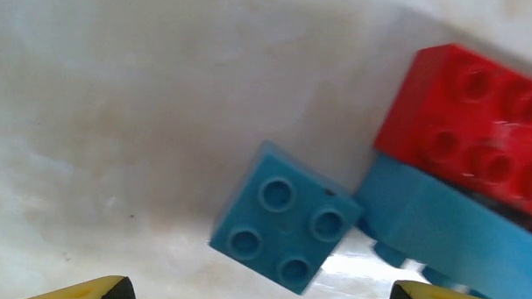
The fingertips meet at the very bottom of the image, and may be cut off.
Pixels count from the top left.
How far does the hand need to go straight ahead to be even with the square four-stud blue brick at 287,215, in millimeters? 9 mm
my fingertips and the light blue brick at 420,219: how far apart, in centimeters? 4.6 cm
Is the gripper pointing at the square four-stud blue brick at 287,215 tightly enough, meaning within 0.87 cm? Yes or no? no
